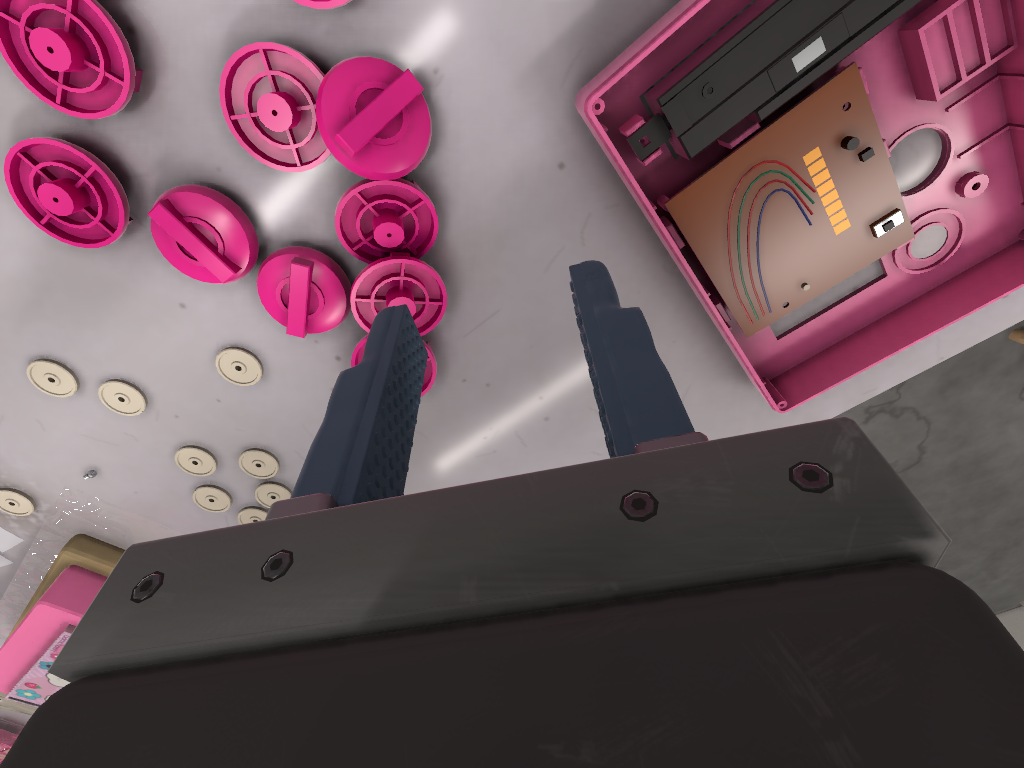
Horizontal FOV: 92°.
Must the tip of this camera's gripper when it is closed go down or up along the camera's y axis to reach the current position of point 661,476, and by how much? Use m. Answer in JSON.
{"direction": "down", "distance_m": 0.035}

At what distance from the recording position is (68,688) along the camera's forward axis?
62 mm

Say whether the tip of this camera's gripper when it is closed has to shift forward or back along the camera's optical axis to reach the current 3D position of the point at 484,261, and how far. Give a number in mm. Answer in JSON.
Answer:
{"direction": "forward", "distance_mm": 75}

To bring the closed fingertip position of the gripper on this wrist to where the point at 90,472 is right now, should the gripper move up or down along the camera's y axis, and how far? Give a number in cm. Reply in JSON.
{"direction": "down", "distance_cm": 7.5}

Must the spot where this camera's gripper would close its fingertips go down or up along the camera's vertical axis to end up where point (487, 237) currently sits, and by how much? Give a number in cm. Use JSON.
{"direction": "up", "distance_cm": 4.4}

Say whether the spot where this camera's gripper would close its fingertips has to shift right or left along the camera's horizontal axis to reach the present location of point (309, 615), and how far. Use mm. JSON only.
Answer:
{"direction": "left", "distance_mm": 20}

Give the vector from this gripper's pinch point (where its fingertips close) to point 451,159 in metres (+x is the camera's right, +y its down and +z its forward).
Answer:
(-0.020, -0.071, 0.051)

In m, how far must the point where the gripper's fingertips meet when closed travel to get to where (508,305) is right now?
0.090

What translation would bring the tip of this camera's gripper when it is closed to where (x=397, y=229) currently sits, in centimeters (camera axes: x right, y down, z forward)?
(-4.1, -4.1, 4.8)

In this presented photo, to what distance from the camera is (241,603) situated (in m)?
0.065

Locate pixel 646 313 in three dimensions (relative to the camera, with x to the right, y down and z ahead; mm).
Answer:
(67, -35, 246)

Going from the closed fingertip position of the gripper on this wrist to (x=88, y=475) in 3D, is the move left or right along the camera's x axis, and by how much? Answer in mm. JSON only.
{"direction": "left", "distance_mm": 245}

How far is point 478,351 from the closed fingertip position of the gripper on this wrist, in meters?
0.103

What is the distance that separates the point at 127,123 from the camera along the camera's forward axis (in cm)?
19.3

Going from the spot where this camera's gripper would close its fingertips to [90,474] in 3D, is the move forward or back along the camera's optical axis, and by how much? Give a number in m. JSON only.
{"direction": "forward", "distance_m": 0.138}

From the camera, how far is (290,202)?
211mm

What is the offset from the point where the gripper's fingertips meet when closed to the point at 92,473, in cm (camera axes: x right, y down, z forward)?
(-24.4, 7.6, 14.0)
